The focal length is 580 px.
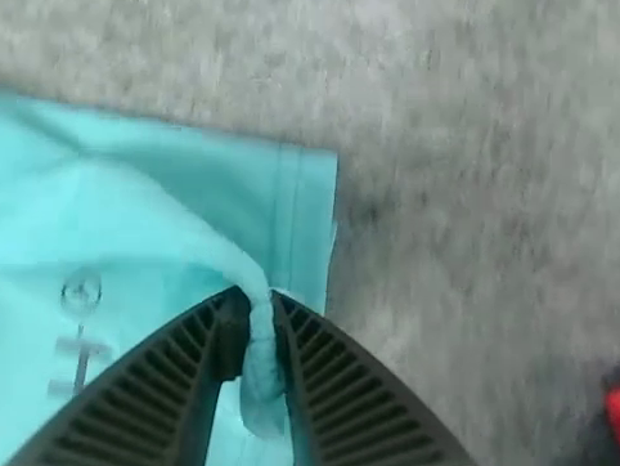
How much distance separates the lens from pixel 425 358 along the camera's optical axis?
0.203 metres

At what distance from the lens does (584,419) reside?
0.699 ft

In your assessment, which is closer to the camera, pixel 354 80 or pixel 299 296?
pixel 299 296

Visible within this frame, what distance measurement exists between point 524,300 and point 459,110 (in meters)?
0.071

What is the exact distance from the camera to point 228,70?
0.625 feet

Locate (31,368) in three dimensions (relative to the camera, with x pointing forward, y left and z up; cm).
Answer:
(16.5, 7.9, -3.8)

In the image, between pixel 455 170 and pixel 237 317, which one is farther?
pixel 455 170

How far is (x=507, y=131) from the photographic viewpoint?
20.6 centimetres

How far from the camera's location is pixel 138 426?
90 millimetres

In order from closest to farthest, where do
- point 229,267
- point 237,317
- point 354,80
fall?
point 237,317 → point 229,267 → point 354,80

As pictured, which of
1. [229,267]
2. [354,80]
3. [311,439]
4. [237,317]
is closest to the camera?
[311,439]

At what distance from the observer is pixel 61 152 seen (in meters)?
0.161

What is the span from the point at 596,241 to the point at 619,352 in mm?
41

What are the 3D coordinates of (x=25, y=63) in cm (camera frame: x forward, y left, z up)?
(18.1, 9.0, 5.4)

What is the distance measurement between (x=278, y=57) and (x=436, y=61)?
55 mm

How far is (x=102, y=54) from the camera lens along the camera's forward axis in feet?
0.605

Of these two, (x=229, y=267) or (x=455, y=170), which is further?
(x=455, y=170)

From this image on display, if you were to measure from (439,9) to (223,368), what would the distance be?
0.477 feet

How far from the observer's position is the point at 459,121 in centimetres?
20.3

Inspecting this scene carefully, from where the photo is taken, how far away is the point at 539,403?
0.690 feet

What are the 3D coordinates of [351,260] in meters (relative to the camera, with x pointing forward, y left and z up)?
(0.198, -0.014, -0.009)

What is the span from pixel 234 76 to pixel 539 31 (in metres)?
0.110

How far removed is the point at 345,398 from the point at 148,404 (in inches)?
1.28
